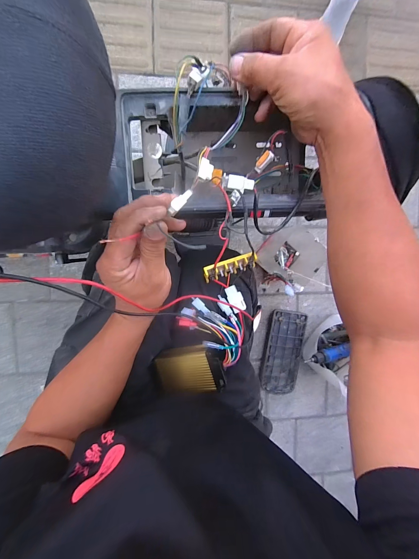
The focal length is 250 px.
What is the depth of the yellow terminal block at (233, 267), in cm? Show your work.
Edges: (203, 275), (257, 258)
Actual size ~ 8.4 cm
Size in pixels = sqrt((257 - 203)**2 + (275 - 258)**2) = 57 px
Distance = focal length * actual size / size in pixels = 250 * 8.4 / 57 = 36.8 cm
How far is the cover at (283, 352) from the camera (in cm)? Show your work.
Edges: (290, 311), (275, 394)
Actual size ~ 30.4 cm
Size in pixels = sqrt((290 - 275)**2 + (394 - 311)**2) = 84 px
Distance = focal length * actual size / size in pixels = 250 * 30.4 / 84 = 90.5 cm
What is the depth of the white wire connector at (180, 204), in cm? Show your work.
Edges: (191, 190), (168, 213)
Actual size ~ 3.4 cm
Size in pixels = sqrt((191 - 168)**2 + (213 - 190)**2) = 33 px
Distance = focal length * actual size / size in pixels = 250 * 3.4 / 33 = 25.8 cm
